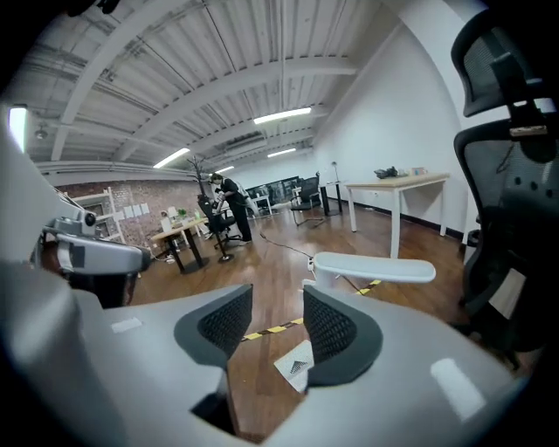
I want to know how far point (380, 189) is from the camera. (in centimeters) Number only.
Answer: 107.3
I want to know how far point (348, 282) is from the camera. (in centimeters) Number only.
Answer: 100.6
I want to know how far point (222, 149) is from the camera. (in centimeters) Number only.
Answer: 440.0
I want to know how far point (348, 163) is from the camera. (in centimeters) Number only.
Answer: 303.8
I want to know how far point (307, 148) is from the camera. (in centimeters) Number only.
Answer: 501.2
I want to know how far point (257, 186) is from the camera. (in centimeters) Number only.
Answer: 548.4
